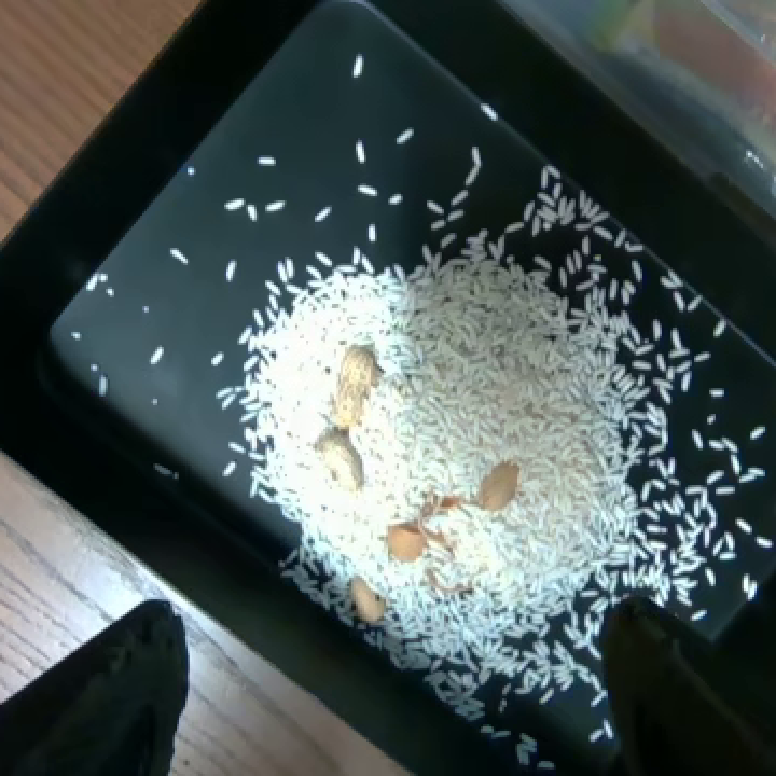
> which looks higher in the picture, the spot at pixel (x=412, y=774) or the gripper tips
The gripper tips.
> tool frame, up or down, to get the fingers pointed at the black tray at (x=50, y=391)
Down.
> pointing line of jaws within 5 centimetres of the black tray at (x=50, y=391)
Nope.
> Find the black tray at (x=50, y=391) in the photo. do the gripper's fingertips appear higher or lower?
Lower.
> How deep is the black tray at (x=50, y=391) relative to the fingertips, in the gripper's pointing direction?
5.5 inches.
